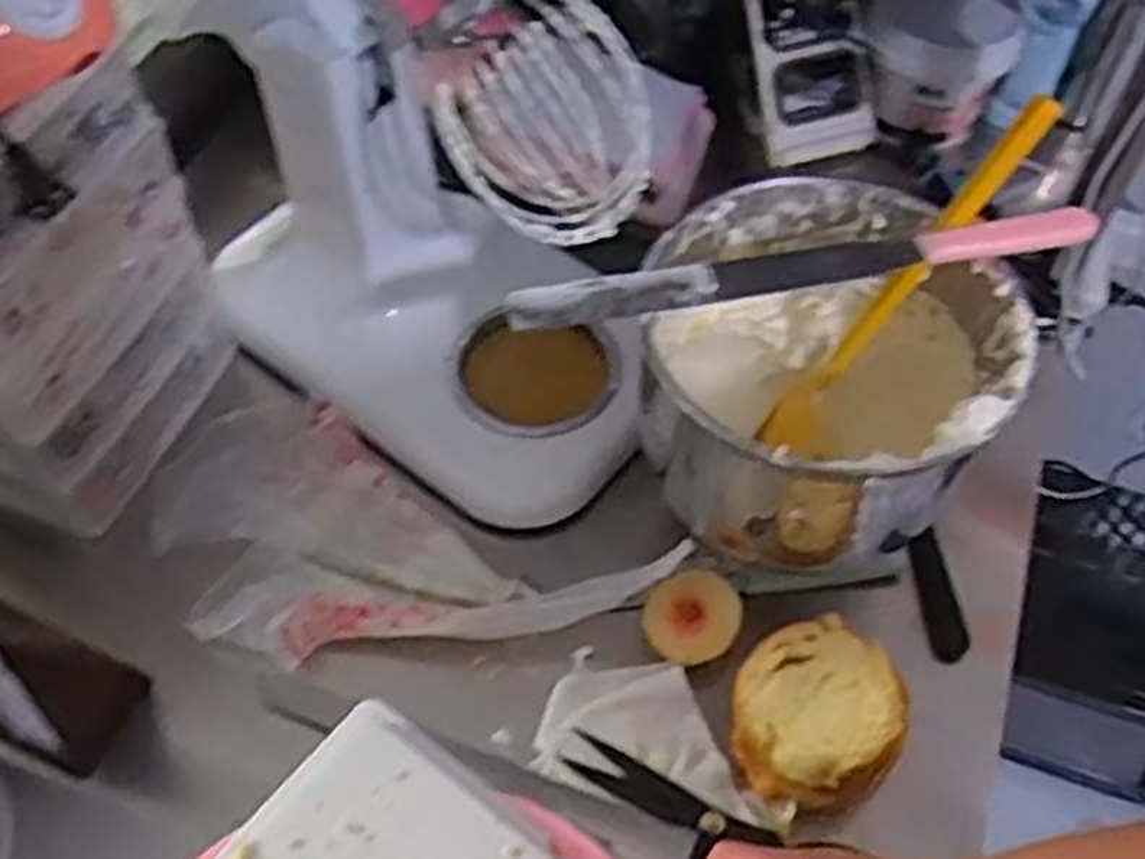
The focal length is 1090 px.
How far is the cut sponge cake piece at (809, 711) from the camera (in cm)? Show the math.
Edges: (822, 614), (822, 810)
Actual size ≈ 12.0 cm
Apparent size = 810 − 614 = 196 px
Depth = focal length × actual size ÷ apparent size = 1090 × 12.0 ÷ 196 = 66.7 cm
